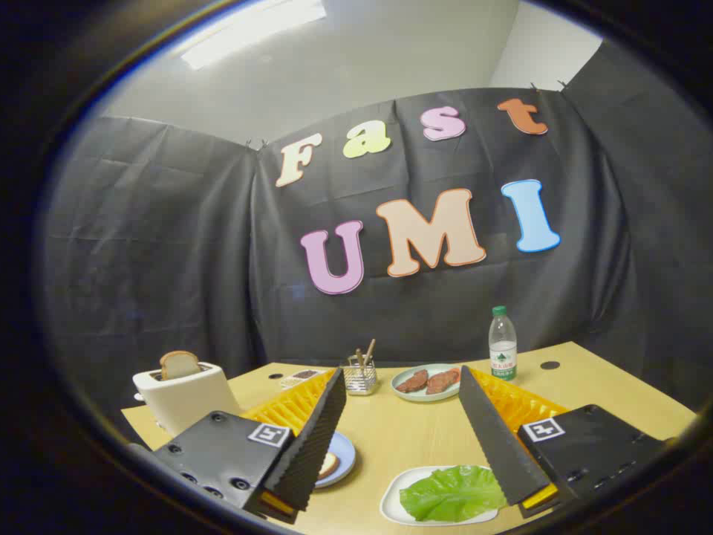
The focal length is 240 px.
Prompt: Does the gap between the lens and point (388, 309) exceed 70in? (Y/N)
Response: N

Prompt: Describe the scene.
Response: Two black and yellow gripper fingers reach over a light wooden table holding a toaster with bread, a plate of meat, a dish with a green leaf, a blue plate, a wire holder and a bottle. Behind it hangs a black curtain with colourful letters spelling "Fast UMI". A ceiling light is visible above.

Prompt: Compute the depth of the wooden table at (414, 439) in camera coordinates.
Response: ~12.7in

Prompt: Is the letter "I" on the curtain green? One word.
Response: Blue

Prompt: Camera distance of point (545, 267)?
Response: ~24.9in

Prompt: Tell me whether point (451, 203) is closer to the camera than point (428, 414). (Y/N)
Response: N

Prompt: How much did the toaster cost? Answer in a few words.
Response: Can't tell from the photo.

